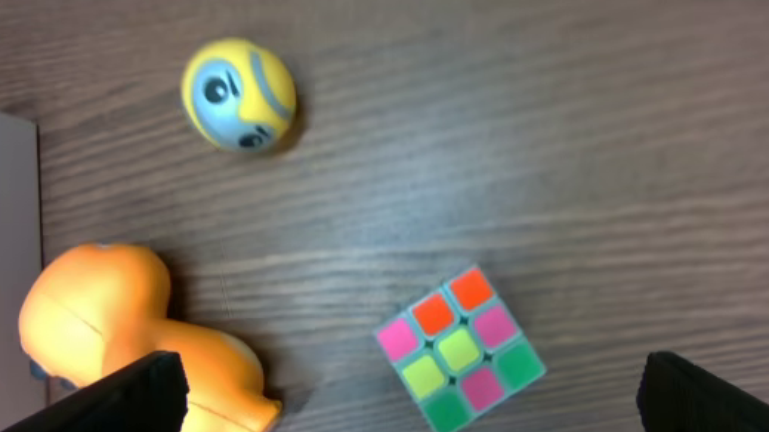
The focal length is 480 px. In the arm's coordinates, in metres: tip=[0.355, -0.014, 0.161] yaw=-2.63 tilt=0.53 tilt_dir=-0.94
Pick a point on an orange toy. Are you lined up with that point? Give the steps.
Orange toy: at (95, 323)
Spot straight below the gripper: (424, 309)
Error right in the picture ≈ -0.151 m
Error up in the picture ≈ -0.009 m
Picture right, in the arm's axes = (cos(yaw), sin(yaw)) = (cos(-2.63), sin(-2.63)) = (-0.872, -0.490)
Picture up, in the arm's axes = (-sin(yaw), cos(yaw)) = (0.490, -0.872)
Move = error right * picture right + error up * picture up = -0.151 * (-0.872, -0.490) + (-0.009) * (0.490, -0.872) = (0.127, 0.082) m
New position = tip + move = (0.355, -0.014) + (0.127, 0.082) = (0.482, 0.068) m
Length of the move = sqrt(0.127^2 + 0.082^2) = 0.151 m
Lined up (within 0.02 m)? 0.151 >= 0.02, so no
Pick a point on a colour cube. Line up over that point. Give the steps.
Colour cube: at (454, 343)
Spot straight below the gripper: (424, 309)
Error right in the picture ≈ 0.014 m
Error up in the picture ≈ -0.015 m
Picture right, in the arm's axes = (cos(yaw), sin(yaw)) = (cos(-2.63), sin(-2.63)) = (-0.872, -0.490)
Picture up, in the arm's axes = (-sin(yaw), cos(yaw)) = (0.490, -0.872)
Move = error right * picture right + error up * picture up = 0.014 * (-0.872, -0.490) + (-0.015) * (0.490, -0.872) = (-0.020, 0.006) m
New position = tip + move = (0.355, -0.014) + (-0.020, 0.006) = (0.335, -0.008) m
Length of the move = sqrt((-0.020)^2 + 0.006^2) = 0.021 m
Lined up already (within 0.02 m)? 0.021 >= 0.02, so no
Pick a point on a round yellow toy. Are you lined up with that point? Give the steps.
Round yellow toy: at (237, 88)
Spot straight below the gripper: (424, 309)
Error right in the picture ≈ -0.091 m
Error up in the picture ≈ 0.103 m
Picture right, in the arm's axes = (cos(yaw), sin(yaw)) = (cos(-2.63), sin(-2.63)) = (-0.872, -0.490)
Picture up, in the arm's axes = (-sin(yaw), cos(yaw)) = (0.490, -0.872)
Move = error right * picture right + error up * picture up = -0.091 * (-0.872, -0.490) + 0.103 * (0.490, -0.872) = (0.130, -0.045) m
New position = tip + move = (0.355, -0.014) + (0.130, -0.045) = (0.485, -0.059) m
Length of the move = sqrt(0.130^2 + (-0.045)^2) = 0.138 m
Lined up (within 0.02 m)? 0.138 >= 0.02, so no
